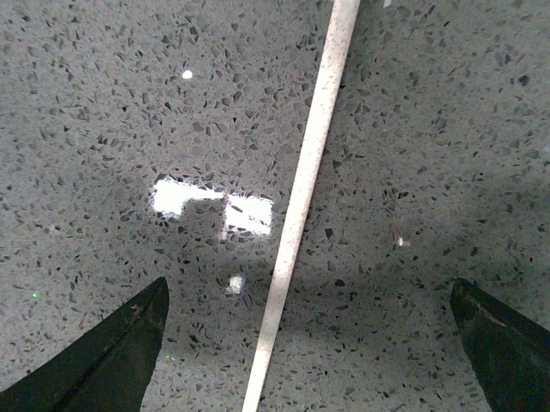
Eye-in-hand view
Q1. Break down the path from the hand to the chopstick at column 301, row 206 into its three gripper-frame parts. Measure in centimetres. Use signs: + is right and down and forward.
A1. (0.0, -1.9, 1.5)

